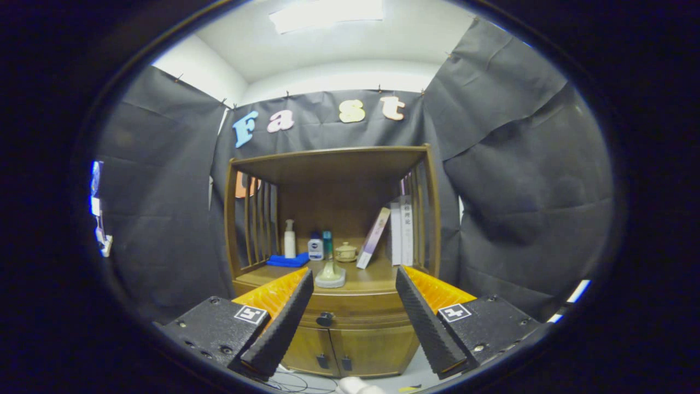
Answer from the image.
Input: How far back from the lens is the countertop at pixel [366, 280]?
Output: Close to 16.9 inches.
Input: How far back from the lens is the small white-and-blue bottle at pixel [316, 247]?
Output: Close to 26.3 inches.
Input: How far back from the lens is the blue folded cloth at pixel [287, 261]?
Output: Close to 22.5 inches.
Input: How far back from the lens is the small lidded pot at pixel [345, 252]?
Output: Close to 24.6 inches.
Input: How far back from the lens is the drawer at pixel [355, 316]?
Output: Close to 13.6 inches.
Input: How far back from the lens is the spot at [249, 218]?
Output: Close to 19.9 inches.
